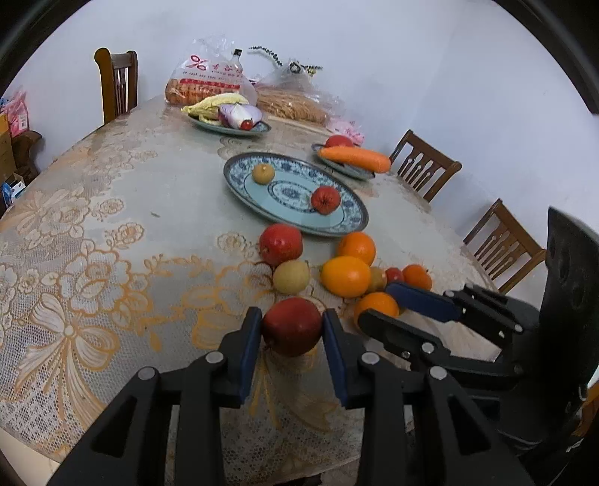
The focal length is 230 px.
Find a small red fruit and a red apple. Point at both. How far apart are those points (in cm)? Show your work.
Small red fruit: at (325, 199), depth ≈ 23.4 cm
Red apple: at (292, 324), depth ≈ 10.5 cm
Difference across the image ≈ 9.8 cm
Depth difference = 23.4 - 10.5 = 12.9 cm
Total distance = √(difference across the image² + depth difference²) = √(9.8² + 12.9²) = 16.2 cm
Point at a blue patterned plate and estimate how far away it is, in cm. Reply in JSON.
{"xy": [283, 201], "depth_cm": 24.3}
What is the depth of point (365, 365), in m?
0.07
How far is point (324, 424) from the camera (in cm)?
10.0
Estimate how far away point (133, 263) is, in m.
0.13
